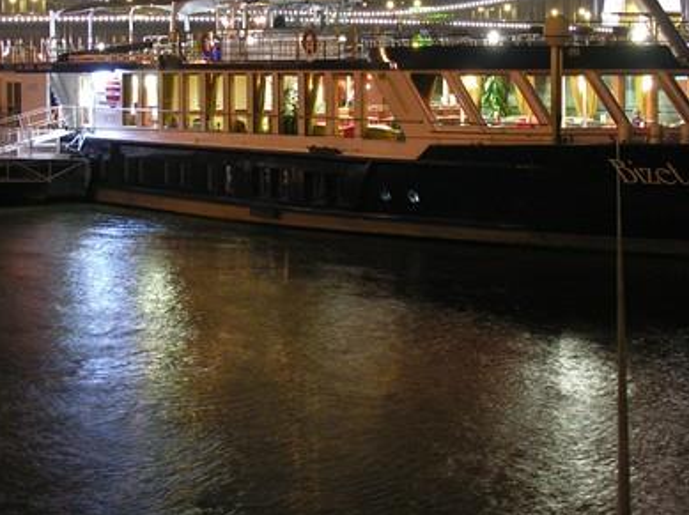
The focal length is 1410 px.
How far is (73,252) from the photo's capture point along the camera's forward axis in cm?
2615

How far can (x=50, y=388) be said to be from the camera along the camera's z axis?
618 inches

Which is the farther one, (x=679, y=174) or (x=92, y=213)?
(x=92, y=213)

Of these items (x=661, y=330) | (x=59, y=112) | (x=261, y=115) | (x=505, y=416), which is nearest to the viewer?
(x=505, y=416)

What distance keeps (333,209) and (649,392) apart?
42.3 feet

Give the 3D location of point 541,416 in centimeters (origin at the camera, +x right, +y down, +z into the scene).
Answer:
(200, 161, 1452)

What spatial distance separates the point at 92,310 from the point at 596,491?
10.2 metres

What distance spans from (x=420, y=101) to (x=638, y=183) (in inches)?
182

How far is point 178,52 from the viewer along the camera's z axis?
33363 mm

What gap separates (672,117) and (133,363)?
13660mm

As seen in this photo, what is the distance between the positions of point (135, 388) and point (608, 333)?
21.9 ft

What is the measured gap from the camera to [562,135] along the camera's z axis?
24482mm

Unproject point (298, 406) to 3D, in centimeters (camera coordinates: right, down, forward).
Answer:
(-48, 155, 1483)

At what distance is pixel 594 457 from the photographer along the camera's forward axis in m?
13.1

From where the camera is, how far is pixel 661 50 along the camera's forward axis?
83.0 feet

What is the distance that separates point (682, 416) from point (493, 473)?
2.92 m

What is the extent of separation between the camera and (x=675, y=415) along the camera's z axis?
576 inches

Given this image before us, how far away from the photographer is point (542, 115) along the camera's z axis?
2492 cm

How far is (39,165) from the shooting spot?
33928mm

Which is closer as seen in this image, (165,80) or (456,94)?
(456,94)

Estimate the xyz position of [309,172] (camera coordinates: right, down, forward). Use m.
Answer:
(-0.71, -1.71, 28.25)

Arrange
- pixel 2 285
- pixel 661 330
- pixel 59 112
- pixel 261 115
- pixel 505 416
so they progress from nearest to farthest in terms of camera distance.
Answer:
pixel 505 416, pixel 661 330, pixel 2 285, pixel 261 115, pixel 59 112
